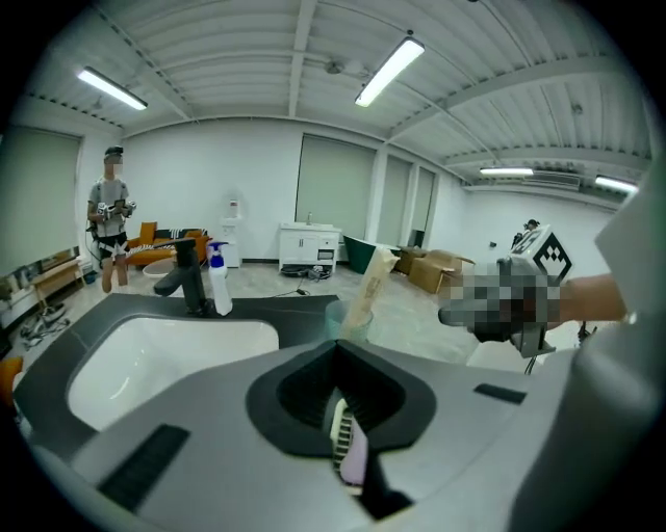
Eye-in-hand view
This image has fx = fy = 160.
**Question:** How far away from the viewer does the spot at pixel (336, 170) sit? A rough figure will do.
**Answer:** 265 cm

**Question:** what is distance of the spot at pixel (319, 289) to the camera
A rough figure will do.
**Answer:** 207 cm

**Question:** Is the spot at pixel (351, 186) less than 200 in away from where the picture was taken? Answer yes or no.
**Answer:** yes

